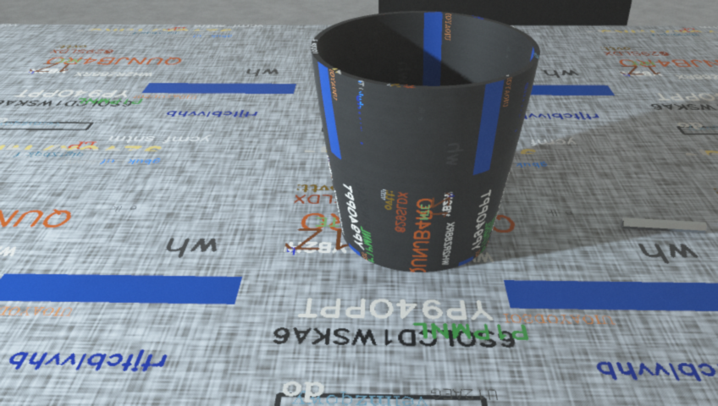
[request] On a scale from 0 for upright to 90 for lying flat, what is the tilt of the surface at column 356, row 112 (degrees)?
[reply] 6 degrees.
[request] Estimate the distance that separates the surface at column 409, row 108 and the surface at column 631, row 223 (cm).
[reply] 14.3 cm.
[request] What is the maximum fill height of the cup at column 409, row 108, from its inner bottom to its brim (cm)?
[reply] 8.9 cm.
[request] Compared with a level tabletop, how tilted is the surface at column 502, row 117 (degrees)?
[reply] 84 degrees.
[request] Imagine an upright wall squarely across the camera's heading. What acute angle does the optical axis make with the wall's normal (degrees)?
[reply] 32 degrees.
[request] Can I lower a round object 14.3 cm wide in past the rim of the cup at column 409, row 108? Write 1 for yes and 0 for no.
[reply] 0
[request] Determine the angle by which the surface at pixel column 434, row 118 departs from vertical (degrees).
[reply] 5 degrees.
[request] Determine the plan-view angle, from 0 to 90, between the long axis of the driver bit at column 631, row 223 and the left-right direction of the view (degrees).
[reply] 6 degrees.
